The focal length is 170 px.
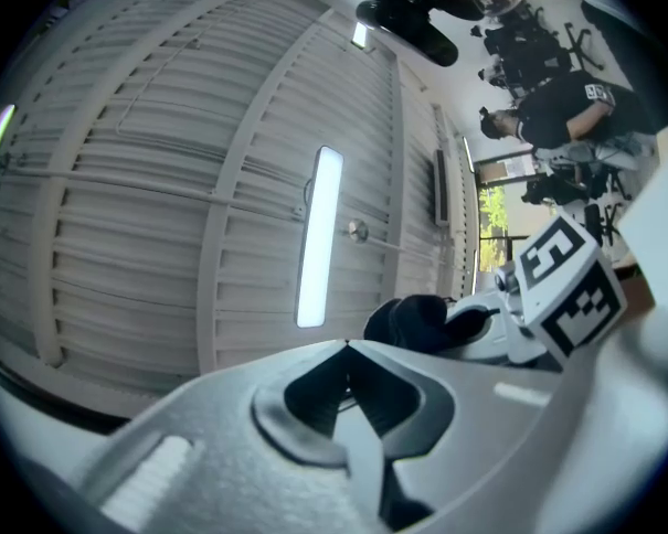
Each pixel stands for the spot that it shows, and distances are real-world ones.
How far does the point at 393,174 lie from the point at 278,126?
4.283 feet

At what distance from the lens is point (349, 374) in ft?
0.324

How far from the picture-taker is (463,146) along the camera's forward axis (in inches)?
125.15

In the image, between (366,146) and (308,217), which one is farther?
(366,146)

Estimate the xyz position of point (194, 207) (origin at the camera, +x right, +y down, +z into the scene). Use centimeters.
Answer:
(-86.5, -35.9, 83.4)

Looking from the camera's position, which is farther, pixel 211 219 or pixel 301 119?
pixel 301 119

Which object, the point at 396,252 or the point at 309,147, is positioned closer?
the point at 309,147

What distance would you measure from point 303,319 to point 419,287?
181.6cm

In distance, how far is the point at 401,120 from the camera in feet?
5.322

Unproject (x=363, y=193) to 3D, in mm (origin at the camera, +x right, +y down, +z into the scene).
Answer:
(289, -718, 1530)

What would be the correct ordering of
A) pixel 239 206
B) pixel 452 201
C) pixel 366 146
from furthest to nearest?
pixel 452 201 > pixel 366 146 > pixel 239 206

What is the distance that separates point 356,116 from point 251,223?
1616 millimetres

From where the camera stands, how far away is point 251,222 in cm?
101.4

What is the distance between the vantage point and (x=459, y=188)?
315.5 centimetres

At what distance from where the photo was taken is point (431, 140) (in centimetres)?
232.7

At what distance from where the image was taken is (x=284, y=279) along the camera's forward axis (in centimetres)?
115.5

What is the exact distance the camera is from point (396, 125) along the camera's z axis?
167.6 centimetres

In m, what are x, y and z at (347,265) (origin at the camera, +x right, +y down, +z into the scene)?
(0.117, -0.014, 1.460)

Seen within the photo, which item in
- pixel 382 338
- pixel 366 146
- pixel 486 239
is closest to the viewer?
pixel 382 338

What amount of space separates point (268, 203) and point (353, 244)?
0.792 meters

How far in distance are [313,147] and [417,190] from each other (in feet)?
5.090

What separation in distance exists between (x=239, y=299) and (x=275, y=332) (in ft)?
1.146

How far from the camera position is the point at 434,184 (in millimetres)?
2307
